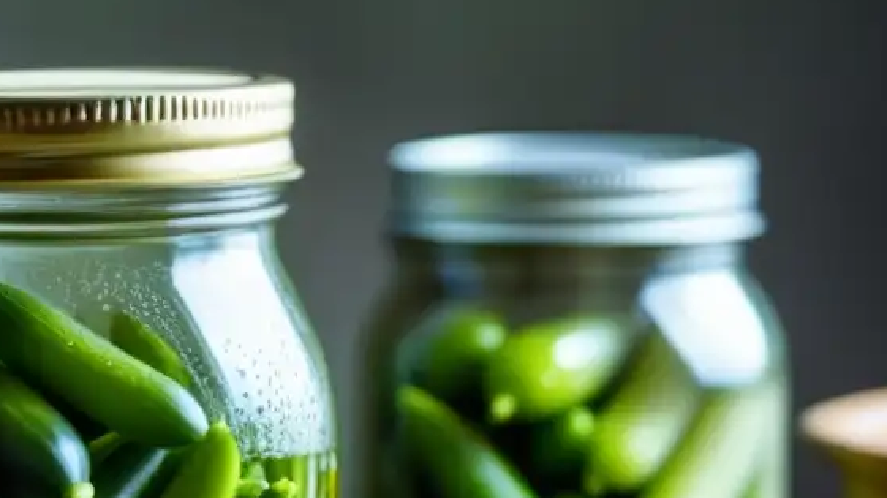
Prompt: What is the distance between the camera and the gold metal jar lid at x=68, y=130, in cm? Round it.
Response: 66 centimeters

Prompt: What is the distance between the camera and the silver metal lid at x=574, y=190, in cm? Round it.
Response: 83 centimeters

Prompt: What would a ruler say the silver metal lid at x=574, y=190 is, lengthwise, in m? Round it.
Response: 0.09 meters

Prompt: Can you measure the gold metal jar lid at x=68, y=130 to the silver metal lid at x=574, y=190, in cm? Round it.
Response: 20 centimeters

